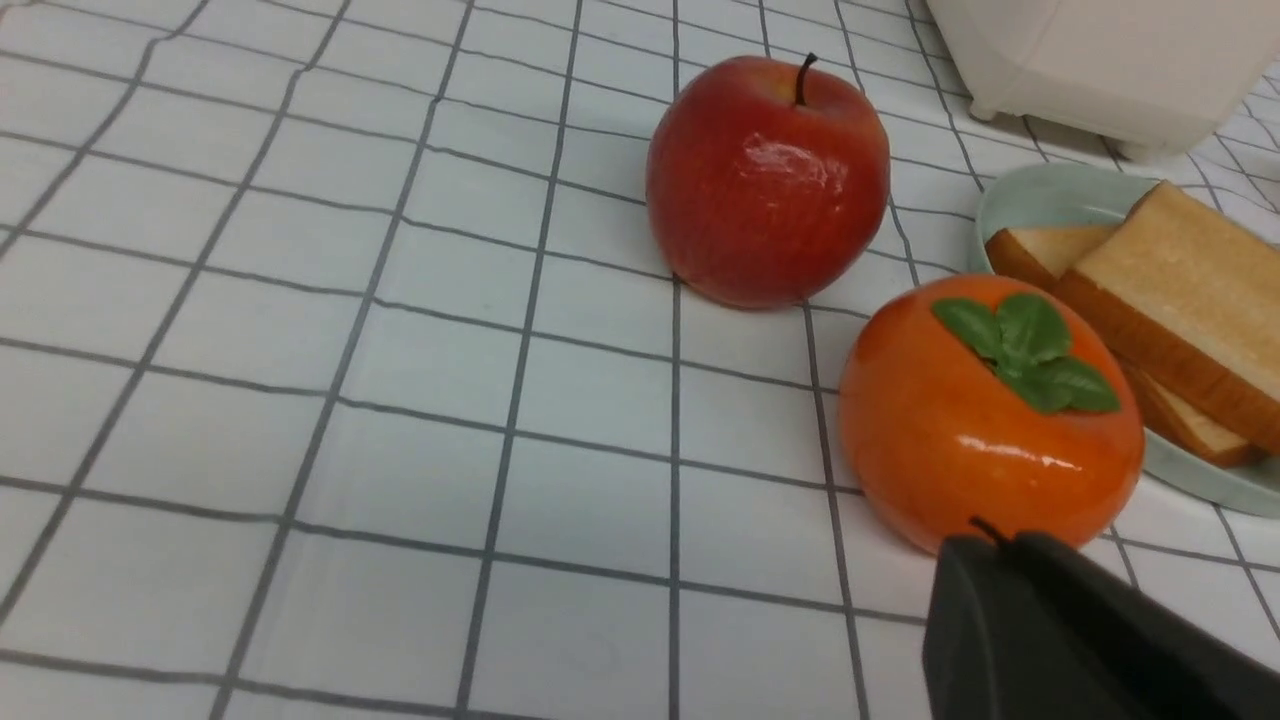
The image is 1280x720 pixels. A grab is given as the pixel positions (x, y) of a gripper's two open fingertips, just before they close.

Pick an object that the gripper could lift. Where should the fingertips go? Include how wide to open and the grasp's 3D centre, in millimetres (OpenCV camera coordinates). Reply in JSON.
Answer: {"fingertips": [[635, 126], [897, 238]], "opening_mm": 90, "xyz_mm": [38, -60, 285]}

